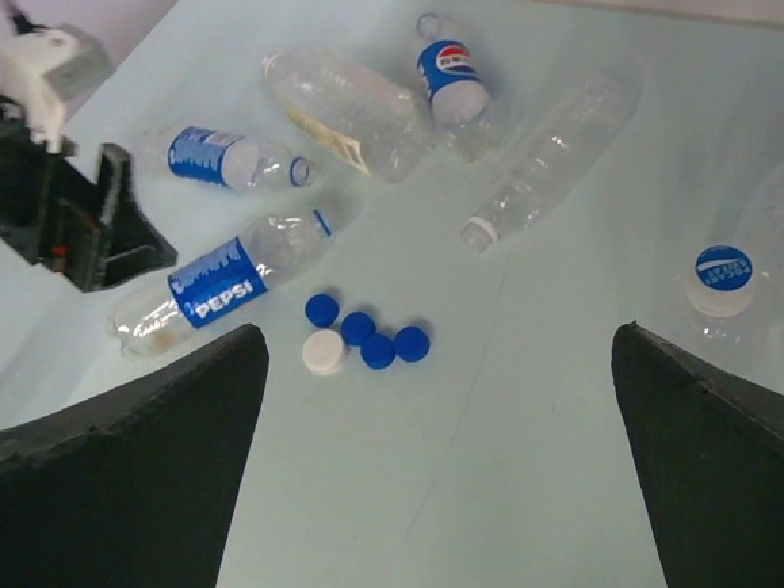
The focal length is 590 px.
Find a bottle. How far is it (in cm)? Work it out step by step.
Position in the image: (356, 113)
Edges: (321, 143), (370, 70)
Span in the image = sqrt((370 - 321)^2 + (143 - 70)^2) = 88 px
True span ≈ 9.3 cm
Distance from the camera = focal length * true span / span in the image = 590 * 9.3 / 88 = 62.4 cm
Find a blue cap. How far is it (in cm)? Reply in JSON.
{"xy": [321, 309], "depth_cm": 54.1}
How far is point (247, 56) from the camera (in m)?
0.778
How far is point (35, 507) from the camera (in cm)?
6.6
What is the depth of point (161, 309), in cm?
56.6
